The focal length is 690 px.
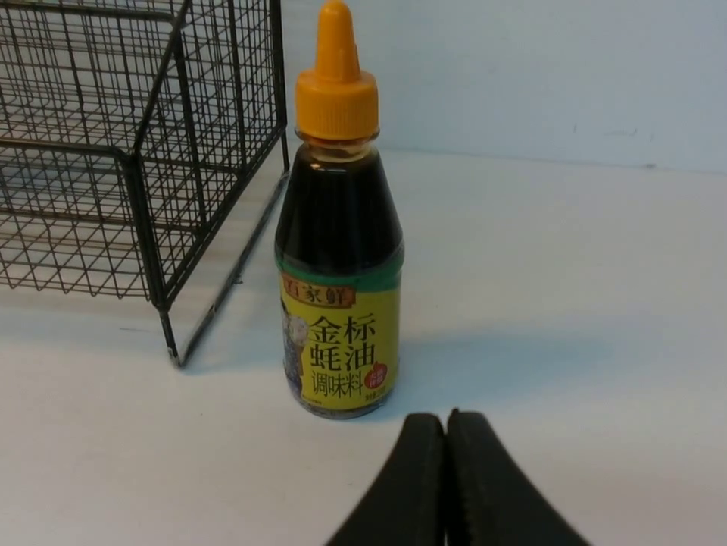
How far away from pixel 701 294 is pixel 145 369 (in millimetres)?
353

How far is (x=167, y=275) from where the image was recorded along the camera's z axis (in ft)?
1.315

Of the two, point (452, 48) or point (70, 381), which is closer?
point (70, 381)

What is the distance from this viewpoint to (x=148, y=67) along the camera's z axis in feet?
1.926

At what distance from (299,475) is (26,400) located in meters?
0.158

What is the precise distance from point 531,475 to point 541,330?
0.357 feet

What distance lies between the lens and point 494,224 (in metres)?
0.512

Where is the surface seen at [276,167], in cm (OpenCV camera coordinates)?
(-7.2, -8.7, 58.2)

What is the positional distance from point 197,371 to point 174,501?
8.5 centimetres

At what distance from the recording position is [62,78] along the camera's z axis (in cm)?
62.2

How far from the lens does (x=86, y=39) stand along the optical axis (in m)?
0.574

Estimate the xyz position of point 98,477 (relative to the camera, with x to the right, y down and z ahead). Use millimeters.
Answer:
(-127, 99, 345)

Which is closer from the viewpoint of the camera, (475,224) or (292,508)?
(292,508)

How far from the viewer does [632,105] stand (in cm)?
54.5

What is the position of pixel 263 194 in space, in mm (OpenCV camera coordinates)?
(-78, -61, 548)

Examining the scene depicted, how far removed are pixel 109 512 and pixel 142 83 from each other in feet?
1.277

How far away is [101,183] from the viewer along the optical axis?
551mm

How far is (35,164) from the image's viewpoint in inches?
22.79

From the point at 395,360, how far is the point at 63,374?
0.186 m

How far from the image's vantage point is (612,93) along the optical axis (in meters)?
0.543

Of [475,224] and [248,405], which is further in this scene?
[475,224]
